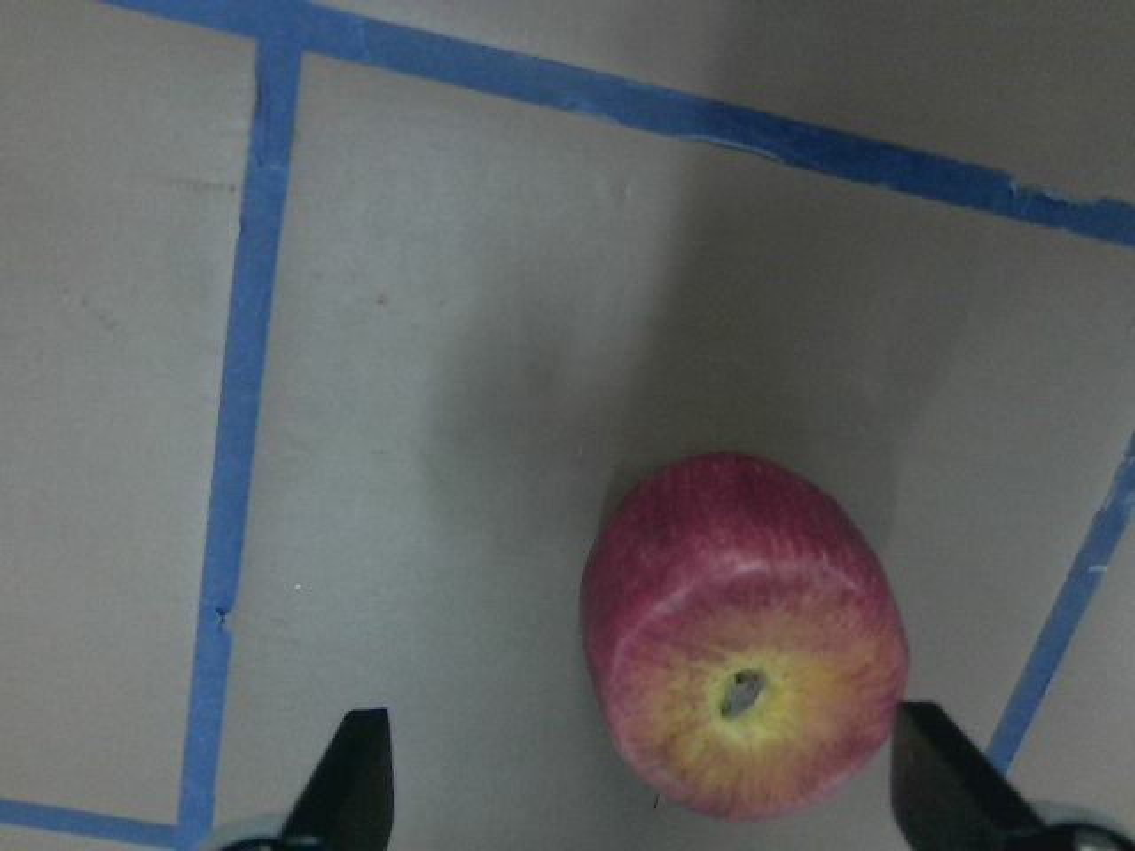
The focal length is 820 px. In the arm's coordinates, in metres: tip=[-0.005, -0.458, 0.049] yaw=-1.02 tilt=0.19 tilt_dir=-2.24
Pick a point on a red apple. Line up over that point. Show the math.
Red apple: at (747, 646)
Spot straight below the gripper: (629, 691)
Offset right in the image ≈ 0.024 m
Offset up in the image ≈ 0.010 m
Image right, in the arm's axes = (cos(yaw), sin(yaw)) = (cos(-1.02), sin(-1.02)) = (0.523, -0.852)
Image up, in the arm's axes = (-sin(yaw), cos(yaw)) = (0.852, 0.523)
Move = offset right × image right + offset up × image up = 0.024 × (0.523, -0.852) + 0.010 × (0.852, 0.523) = (0.021, -0.015) m
Goal = tip + move = (-0.005, -0.458) + (0.021, -0.015) = (0.016, -0.473) m
Distance to move = √(0.021² + (-0.015)²) = 0.026 m
Lined up before the move (within 0.02 m)? 0.026 ≥ 0.02, so no
